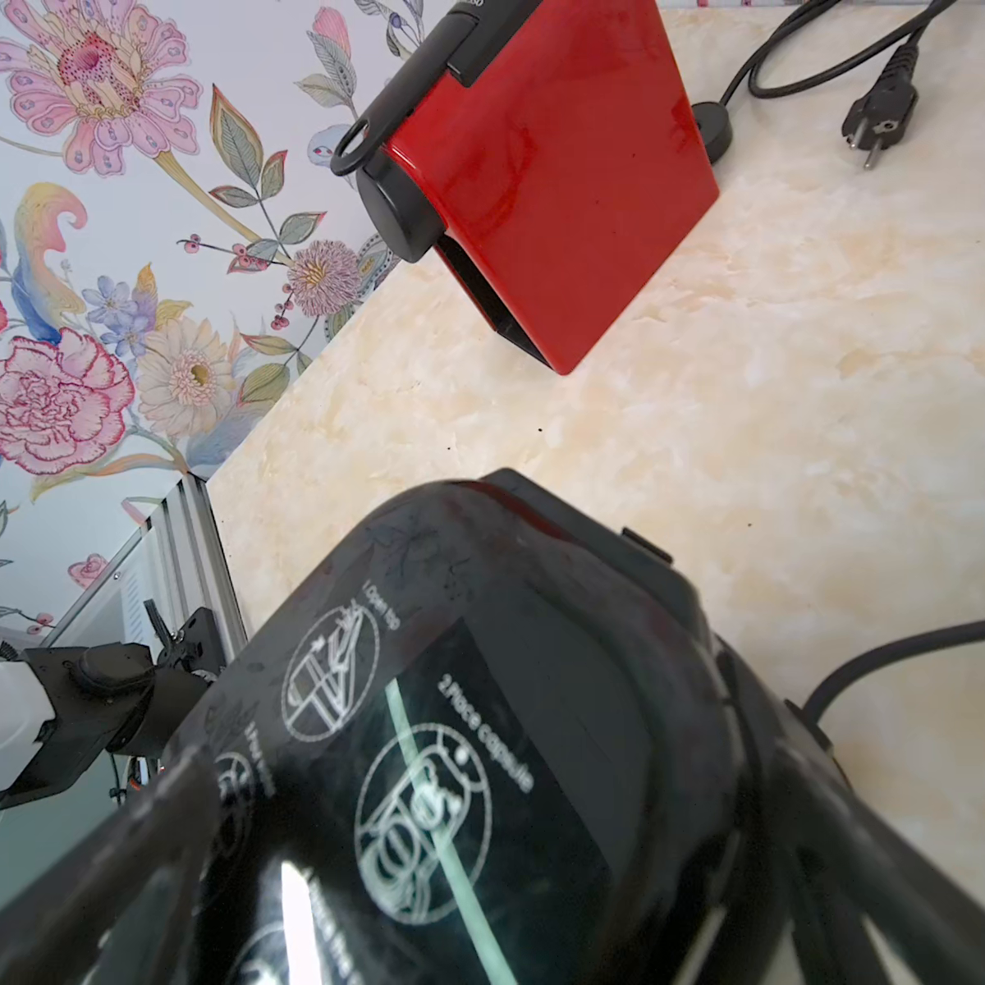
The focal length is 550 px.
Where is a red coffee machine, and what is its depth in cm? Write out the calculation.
Position in the image: (521, 155)
Opposite edges: (423, 42), (672, 249)
Span in pixels = sqrt((672 - 423)**2 + (249 - 42)**2) = 324 px
Actual span ~ 21.6 cm
Distance = focal length * actual span / span in pixels = 550 * 21.6 / 324 = 36.7 cm
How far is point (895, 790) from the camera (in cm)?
23.0
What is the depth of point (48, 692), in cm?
35.6
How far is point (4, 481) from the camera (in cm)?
60.3
